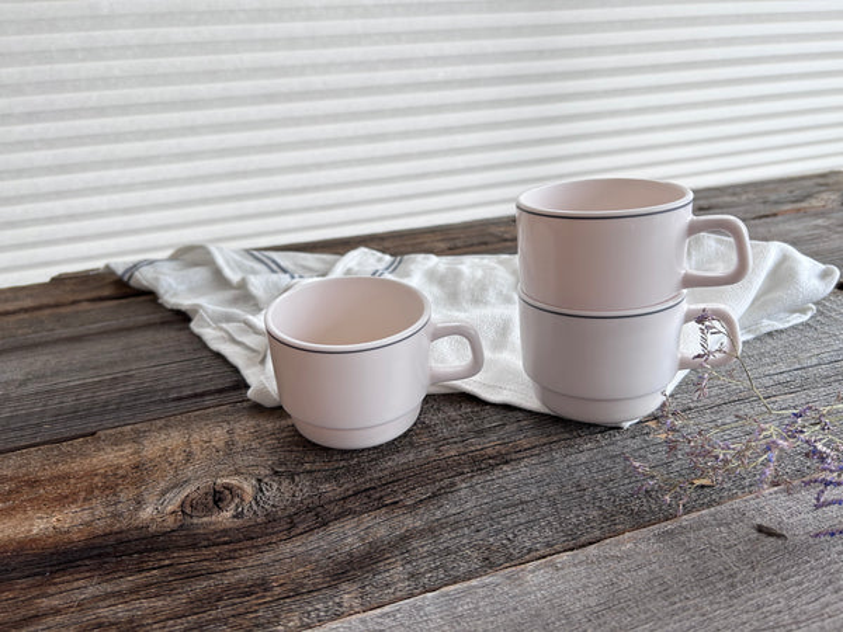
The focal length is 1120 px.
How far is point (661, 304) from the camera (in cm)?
52.3
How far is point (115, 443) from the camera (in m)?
0.564
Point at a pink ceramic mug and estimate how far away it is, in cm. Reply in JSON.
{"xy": [614, 243], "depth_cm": 50.3}
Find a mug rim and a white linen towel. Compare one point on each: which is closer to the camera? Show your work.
Mug rim: at (604, 212), depth ≈ 49.8 cm
White linen towel: at (453, 297), depth ≈ 71.3 cm
Compare the depths: 49.8 < 71.3
Closer: mug rim
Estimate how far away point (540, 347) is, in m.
0.544
